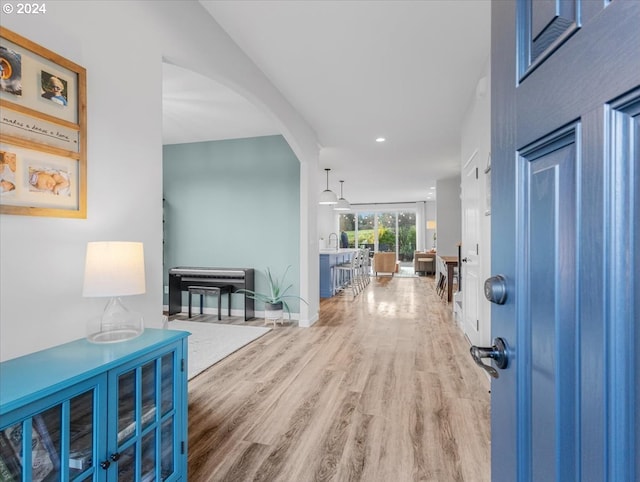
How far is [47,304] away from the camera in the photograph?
52.6 inches

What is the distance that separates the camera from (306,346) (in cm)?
381

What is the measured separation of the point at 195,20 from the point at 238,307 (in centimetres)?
391

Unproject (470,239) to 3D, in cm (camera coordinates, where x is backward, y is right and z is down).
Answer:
(-377, 164, -2)

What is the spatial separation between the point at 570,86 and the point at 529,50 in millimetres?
193

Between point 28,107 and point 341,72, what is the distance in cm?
256

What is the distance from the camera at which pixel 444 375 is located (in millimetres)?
2975

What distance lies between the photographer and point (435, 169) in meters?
7.67

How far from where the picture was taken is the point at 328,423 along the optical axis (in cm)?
220

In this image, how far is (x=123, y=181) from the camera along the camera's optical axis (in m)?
1.66

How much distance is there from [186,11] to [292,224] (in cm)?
317

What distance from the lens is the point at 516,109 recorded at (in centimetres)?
73

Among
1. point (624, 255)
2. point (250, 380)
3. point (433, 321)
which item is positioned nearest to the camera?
point (624, 255)

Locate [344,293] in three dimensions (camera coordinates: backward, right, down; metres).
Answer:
(-7.46, 0.53, 1.13)

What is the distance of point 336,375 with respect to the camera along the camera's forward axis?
298 centimetres

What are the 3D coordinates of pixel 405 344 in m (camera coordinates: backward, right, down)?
(-3.87, 0.96, 1.16)

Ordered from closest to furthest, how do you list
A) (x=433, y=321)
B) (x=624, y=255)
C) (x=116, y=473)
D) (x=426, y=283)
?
(x=624, y=255)
(x=116, y=473)
(x=433, y=321)
(x=426, y=283)

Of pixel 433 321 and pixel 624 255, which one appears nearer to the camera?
pixel 624 255

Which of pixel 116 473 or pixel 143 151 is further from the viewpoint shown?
pixel 143 151

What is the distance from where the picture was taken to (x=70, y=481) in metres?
1.06

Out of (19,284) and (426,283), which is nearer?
(19,284)

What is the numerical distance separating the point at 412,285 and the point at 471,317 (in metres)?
5.24

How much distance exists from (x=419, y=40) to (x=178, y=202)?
4.26 meters
